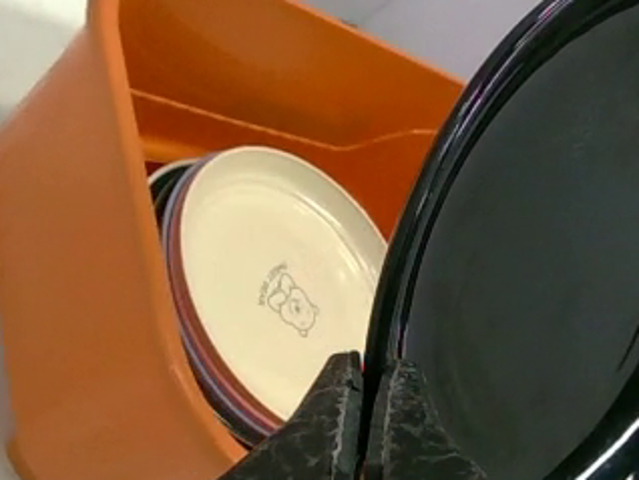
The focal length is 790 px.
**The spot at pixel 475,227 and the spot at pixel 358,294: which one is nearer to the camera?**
The spot at pixel 475,227

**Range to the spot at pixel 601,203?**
~7.7 in

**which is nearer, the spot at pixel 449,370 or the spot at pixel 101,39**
The spot at pixel 449,370

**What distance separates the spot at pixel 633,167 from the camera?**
~7.8 in

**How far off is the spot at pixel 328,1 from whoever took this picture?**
~31.9 in

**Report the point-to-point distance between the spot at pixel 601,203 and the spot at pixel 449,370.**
~2.4 in

